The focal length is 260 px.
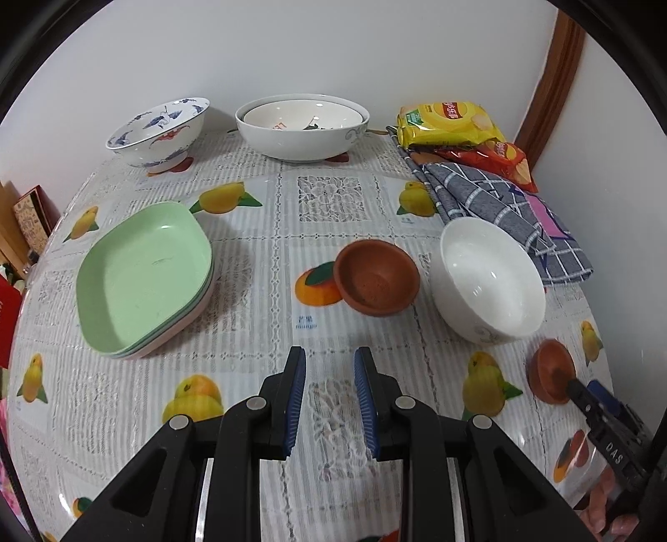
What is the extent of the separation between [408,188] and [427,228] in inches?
2.80

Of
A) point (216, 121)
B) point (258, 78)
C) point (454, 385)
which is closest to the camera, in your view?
point (454, 385)

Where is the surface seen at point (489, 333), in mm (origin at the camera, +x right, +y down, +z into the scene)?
(118, 32, 161)

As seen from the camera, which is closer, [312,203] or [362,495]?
[362,495]

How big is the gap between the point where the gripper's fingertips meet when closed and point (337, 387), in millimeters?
65

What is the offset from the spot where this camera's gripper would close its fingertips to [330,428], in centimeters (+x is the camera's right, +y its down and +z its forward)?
(0.1, 6.5, 3.5)

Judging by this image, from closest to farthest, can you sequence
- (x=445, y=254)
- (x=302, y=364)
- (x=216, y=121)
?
(x=302, y=364), (x=445, y=254), (x=216, y=121)

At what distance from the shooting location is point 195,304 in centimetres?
17.3

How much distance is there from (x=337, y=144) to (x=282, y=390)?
0.991ft

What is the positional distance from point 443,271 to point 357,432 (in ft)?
0.441

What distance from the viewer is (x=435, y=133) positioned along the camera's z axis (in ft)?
1.090

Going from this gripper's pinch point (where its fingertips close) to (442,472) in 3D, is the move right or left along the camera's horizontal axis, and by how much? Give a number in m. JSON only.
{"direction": "right", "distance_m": 0.028}

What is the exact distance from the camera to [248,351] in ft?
0.625

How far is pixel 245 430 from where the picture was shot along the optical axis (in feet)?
0.211

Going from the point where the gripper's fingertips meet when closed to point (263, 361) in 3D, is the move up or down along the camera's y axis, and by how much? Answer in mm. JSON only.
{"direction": "down", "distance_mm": 20}

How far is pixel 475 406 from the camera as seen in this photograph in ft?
0.591

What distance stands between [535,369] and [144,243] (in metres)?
0.409

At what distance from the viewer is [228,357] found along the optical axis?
0.185 metres

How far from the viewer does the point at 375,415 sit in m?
0.074

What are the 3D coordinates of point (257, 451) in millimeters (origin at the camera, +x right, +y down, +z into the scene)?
(-22, 48, 64)

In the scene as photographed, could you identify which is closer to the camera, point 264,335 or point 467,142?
point 264,335

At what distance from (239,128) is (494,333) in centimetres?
36.8

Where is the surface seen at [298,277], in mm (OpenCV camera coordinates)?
(-28, -11, 230)

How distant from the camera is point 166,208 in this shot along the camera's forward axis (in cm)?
21.4

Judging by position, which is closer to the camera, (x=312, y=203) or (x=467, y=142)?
(x=312, y=203)

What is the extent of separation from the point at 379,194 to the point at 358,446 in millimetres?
276

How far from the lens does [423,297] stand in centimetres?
23.3
